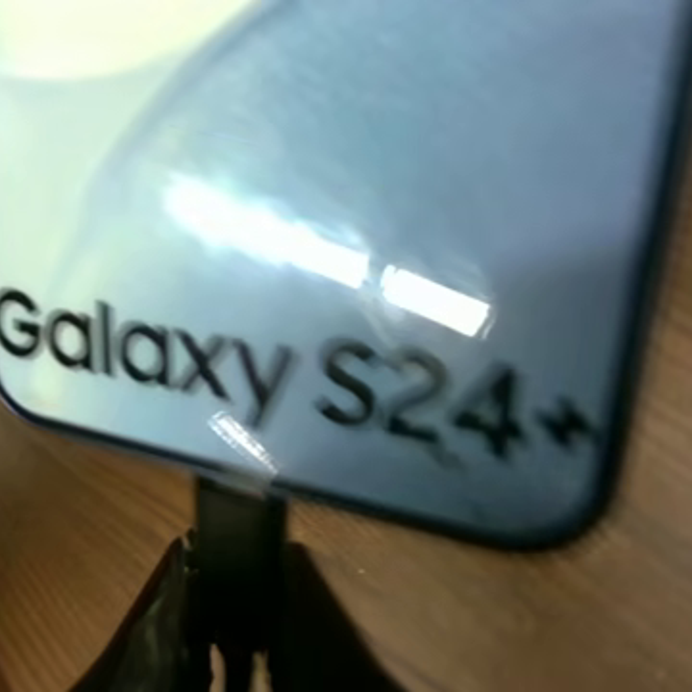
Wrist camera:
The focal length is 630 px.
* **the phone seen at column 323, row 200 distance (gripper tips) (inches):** 2.4
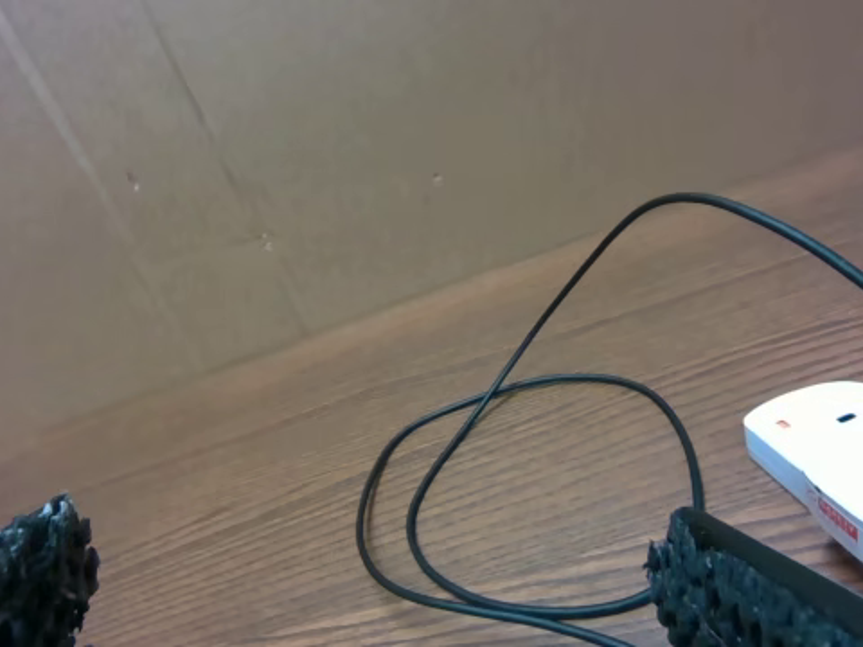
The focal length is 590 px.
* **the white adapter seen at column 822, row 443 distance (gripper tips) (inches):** 10.3
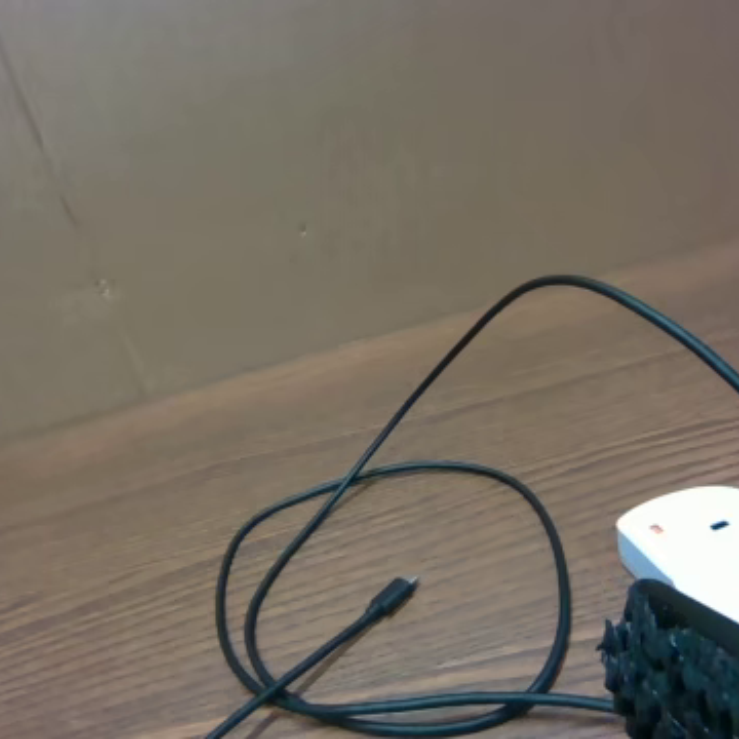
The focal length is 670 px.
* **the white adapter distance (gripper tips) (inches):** 10.3
